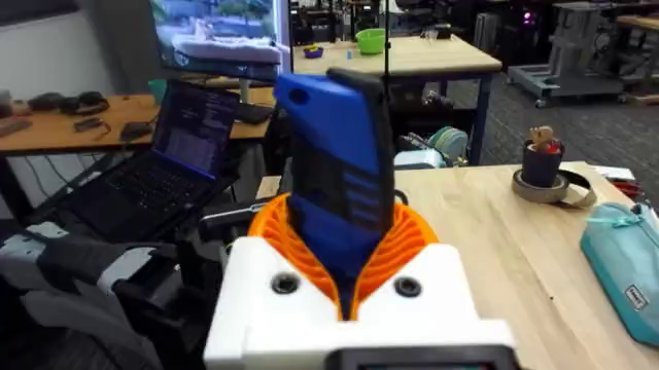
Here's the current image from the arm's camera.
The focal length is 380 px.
1. Give me the depth of the spot at (197,320). Answer in inches. Return JSON.
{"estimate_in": 13.1}
2. what's the real distance the spot at (435,148) to the spot at (213,283)
Answer in inches. Return JSON.
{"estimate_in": 35.2}
3. Along the viewing direction, how far away is the spot at (427,149) in inches? Return JSON.
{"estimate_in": 39.5}
4. Measure how far the spot at (476,141) and the spot at (427,149) are from each other. Answer in inches. Return JSON.
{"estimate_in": 51.6}
5. How far apart, point to point, are the spot at (197,320) and the spot at (185,84) in inches? Return JSON.
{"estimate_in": 30.6}
6. What's the front-to-back distance from the spot at (435,148) to the spot at (476,141), relative to the camera in inches? Return JSON.
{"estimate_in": 42.9}
7. If I'm looking through this camera, how far away is the spot at (185,84) in inches? Return JSON.
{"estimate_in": 38.0}
